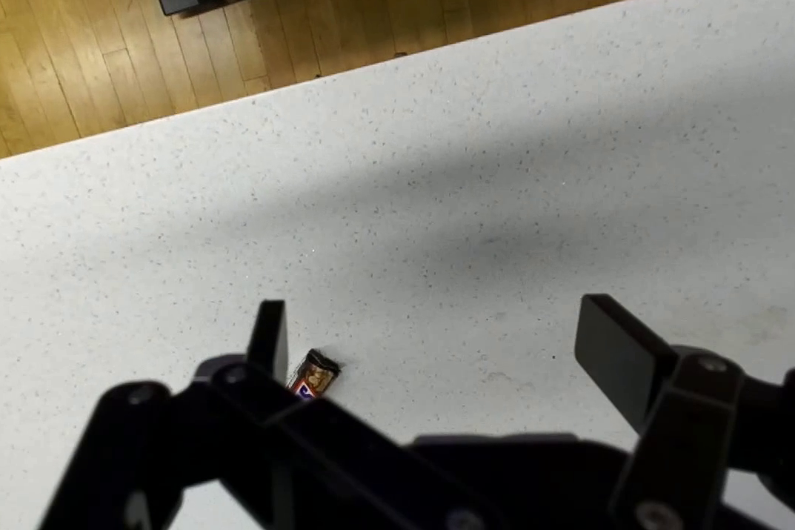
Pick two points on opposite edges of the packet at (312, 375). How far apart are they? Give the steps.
True span ≈ 3.2 cm
Edges: (298, 366), (328, 386)
Apparent span = √((328 − 298)² + (386 − 366)²) = 36 px
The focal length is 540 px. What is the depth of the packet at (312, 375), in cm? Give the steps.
Depth = focal length × true span ÷ apparent span = 540 × 3.2 ÷ 36 = 48.0 cm
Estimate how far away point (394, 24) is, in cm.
124.6
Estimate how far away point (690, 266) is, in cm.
46.4
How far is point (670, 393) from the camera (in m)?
0.097
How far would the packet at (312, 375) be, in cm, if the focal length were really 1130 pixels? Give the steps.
Depth = focal length × true span ÷ apparent span = 1130 × 3.2 ÷ 36 = 100.4 cm
